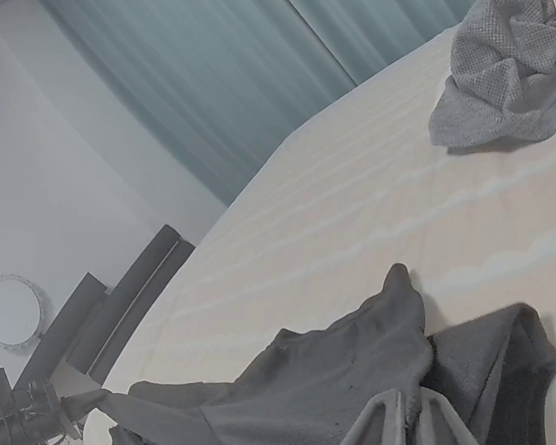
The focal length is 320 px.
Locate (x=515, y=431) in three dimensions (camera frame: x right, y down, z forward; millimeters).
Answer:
(79, 79, 79)

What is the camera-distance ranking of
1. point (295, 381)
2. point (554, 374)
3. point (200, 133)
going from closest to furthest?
1. point (554, 374)
2. point (295, 381)
3. point (200, 133)

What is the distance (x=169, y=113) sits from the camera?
238.5 cm

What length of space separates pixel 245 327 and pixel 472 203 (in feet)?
0.910

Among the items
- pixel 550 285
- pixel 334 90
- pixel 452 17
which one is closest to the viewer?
pixel 550 285

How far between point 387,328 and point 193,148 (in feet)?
8.376

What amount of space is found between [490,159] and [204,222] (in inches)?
104.30

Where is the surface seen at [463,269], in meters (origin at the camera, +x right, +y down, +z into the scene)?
(0.110, 0.029, 0.167)

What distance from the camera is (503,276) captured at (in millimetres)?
139

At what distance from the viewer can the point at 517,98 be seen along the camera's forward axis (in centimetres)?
18.8

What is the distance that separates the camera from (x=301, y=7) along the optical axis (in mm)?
1390

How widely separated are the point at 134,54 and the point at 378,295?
2.494 metres

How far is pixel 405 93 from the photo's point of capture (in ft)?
1.892

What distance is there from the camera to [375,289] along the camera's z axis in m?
0.227

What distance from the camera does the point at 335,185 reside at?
46.8cm

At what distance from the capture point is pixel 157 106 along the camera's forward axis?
2.397 metres

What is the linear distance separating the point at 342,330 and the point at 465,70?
9.68 inches

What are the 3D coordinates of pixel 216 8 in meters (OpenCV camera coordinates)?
(-0.410, -1.137, 1.621)

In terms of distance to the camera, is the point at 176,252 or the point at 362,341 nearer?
the point at 362,341

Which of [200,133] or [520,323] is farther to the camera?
[200,133]

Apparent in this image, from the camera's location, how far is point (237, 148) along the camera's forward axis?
2.294m

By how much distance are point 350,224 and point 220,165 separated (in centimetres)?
229.8
